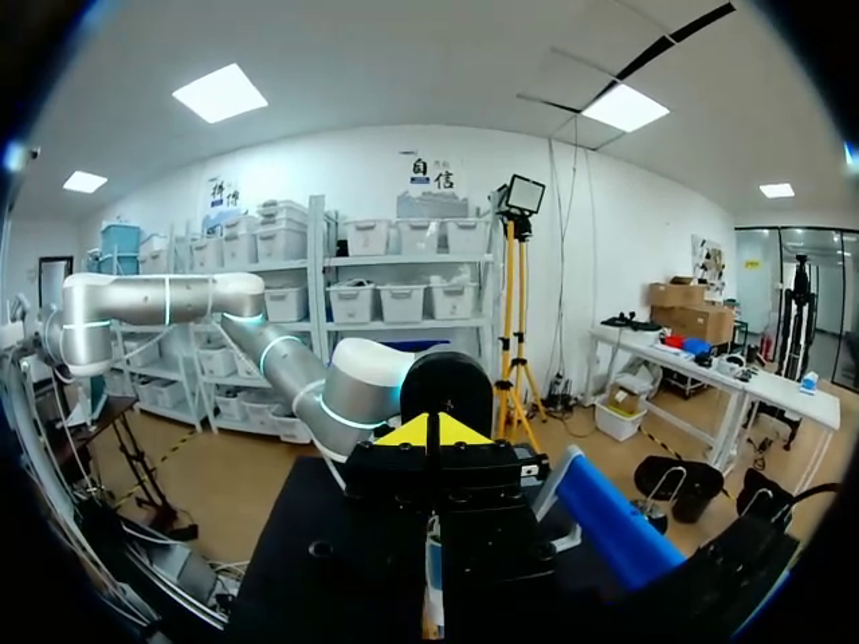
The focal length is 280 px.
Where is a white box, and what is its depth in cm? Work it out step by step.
Pixel: (400, 301)
Edges: (382, 304), (424, 303)
Size in pixels = sqrt((424 - 382)**2 + (304 - 303)**2) = 42 px
Actual size ~ 25.3 cm
Distance = focal length * actual size / size in pixels = 280 * 25.3 / 42 = 168.7 cm
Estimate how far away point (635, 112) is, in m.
1.416
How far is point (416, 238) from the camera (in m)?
1.768
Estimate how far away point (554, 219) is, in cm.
238.1
